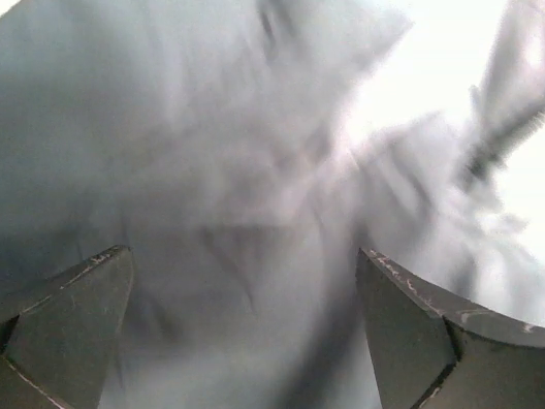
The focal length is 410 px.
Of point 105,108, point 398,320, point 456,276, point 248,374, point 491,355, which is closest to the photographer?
point 491,355

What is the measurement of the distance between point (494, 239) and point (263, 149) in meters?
0.23

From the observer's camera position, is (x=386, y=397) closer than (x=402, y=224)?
Yes

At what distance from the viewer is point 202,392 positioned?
0.723 ft

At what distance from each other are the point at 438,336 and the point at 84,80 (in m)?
0.15

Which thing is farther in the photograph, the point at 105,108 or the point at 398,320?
the point at 105,108

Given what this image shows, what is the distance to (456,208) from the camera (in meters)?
0.30

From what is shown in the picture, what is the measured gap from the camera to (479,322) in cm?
7.9

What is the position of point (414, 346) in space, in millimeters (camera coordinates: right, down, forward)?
(33, 33, 94)

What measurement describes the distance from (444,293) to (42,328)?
9.4cm

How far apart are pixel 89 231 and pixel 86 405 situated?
8.3cm

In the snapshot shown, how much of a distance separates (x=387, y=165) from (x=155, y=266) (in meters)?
0.15

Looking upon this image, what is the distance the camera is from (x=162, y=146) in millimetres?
177

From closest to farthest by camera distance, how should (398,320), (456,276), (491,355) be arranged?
1. (491,355)
2. (398,320)
3. (456,276)

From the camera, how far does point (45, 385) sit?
88mm

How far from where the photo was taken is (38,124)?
0.15 metres

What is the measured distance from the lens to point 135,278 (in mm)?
186

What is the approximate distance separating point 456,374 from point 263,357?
0.17 metres

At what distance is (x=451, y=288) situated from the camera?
0.32m

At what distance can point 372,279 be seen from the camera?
13.0 centimetres

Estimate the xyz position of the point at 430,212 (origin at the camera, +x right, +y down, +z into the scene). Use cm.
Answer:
(11.2, 0.6, 28.9)

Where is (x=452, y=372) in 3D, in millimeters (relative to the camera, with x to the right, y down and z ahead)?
(33, 31, 76)

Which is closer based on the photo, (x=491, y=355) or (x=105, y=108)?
(x=491, y=355)
